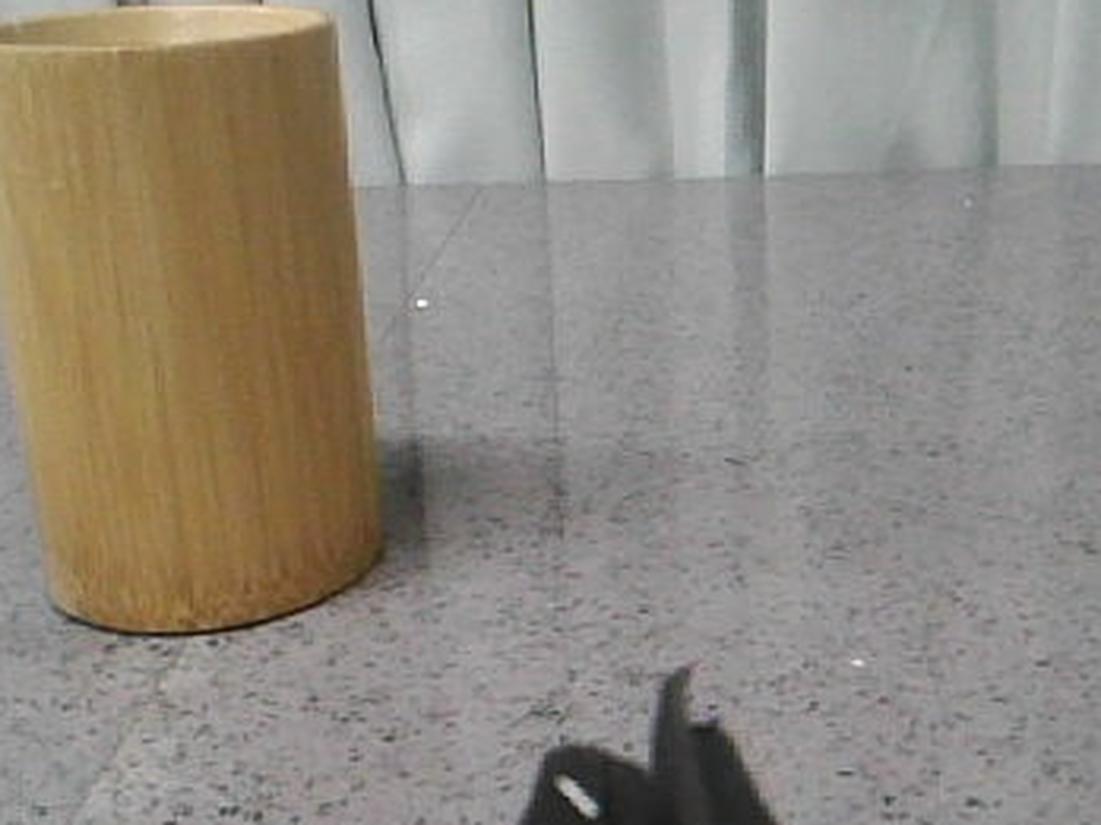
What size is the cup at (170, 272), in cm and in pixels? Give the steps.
Actual span ≈ 14.6 cm
Endpoints: (140, 8), (211, 627)
Span in pixels = sqrt((211 - 140)^2 + (627 - 8)^2) = 623 px
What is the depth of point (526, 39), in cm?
74.8
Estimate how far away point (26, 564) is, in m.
0.390
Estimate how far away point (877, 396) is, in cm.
47.5
